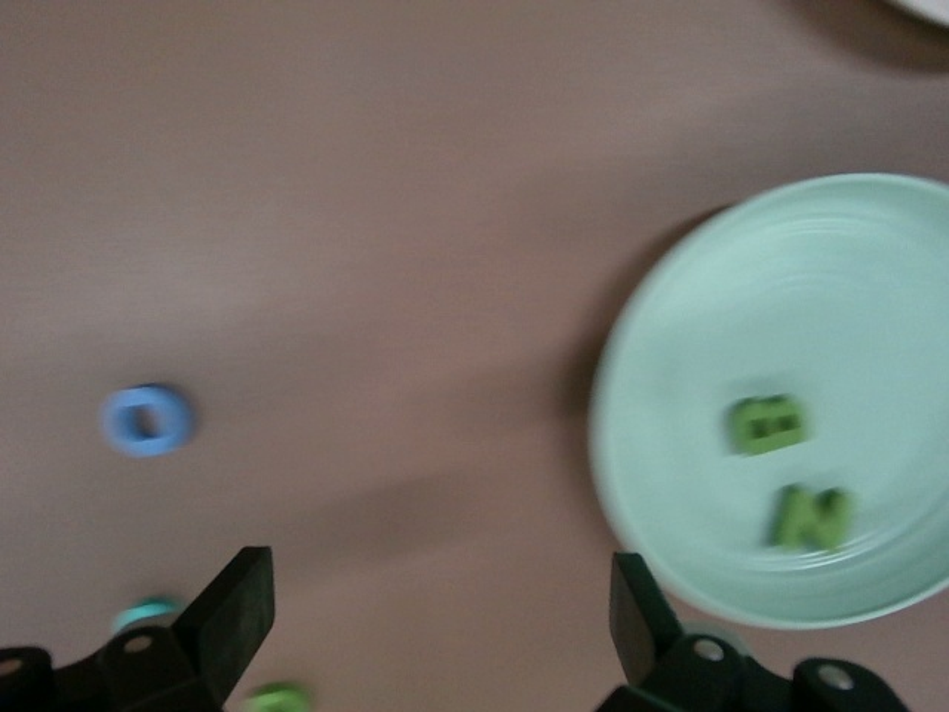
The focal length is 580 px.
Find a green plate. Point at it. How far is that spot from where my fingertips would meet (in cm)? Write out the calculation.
Where the fingertips would meet: at (443, 579), depth ≈ 16.4 cm
Green plate: at (805, 297), depth ≈ 24.1 cm
Forward = object depth - fingertip depth = 24.1 - 16.4 = 7.7 cm
Right of the fingertips ≈ 14.8 cm
Down from the fingertips ≈ -9.0 cm
Total distance = √(forward² + right² + down²) = √(7.7² + 14.8² + (-9.0)²) = 19.0 cm
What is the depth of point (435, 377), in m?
0.252
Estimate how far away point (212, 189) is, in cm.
23.5
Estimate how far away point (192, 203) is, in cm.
23.6
